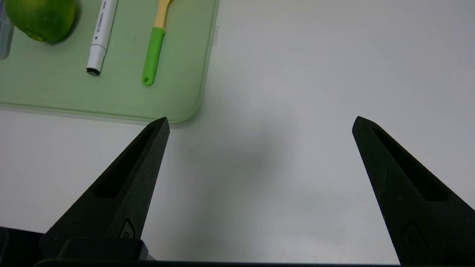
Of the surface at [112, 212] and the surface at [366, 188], the surface at [112, 212] is higher.
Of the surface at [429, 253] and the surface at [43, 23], the surface at [43, 23] is lower.
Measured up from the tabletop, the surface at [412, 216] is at 19.0cm.
